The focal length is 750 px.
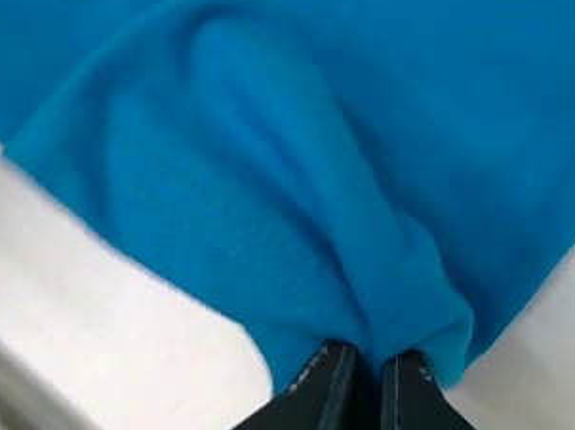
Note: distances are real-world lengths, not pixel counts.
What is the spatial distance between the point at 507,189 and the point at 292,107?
0.077 m

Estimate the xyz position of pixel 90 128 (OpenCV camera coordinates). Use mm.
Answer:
(-45, -20, 185)

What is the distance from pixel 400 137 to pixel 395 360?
0.108 meters

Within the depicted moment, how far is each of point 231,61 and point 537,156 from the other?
9.0 cm

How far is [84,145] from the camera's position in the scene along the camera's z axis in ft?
0.605

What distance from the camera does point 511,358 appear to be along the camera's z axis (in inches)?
8.97

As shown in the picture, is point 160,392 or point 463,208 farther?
point 160,392

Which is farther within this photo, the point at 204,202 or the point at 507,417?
the point at 507,417

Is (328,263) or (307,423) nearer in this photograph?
(307,423)

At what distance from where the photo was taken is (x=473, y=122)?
0.693ft

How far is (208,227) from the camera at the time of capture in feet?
0.552

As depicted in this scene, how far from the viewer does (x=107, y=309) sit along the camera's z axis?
0.992ft

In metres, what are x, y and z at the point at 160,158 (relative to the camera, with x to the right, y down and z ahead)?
(-0.028, -0.012, 0.177)

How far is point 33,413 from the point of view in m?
0.328

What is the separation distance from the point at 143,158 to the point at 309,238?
1.80 inches

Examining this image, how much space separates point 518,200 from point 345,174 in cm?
7.4

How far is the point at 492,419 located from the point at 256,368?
3.48 inches

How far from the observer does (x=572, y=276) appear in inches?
8.51

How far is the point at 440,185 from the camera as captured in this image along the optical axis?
0.700 feet

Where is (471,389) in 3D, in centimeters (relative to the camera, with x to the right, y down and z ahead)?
(6.0, 5.7, 23.5)

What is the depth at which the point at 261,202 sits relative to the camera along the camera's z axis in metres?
0.165

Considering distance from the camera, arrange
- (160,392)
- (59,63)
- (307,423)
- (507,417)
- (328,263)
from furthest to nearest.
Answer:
(160,392) > (507,417) > (59,63) > (328,263) > (307,423)

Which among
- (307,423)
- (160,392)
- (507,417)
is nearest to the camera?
(307,423)
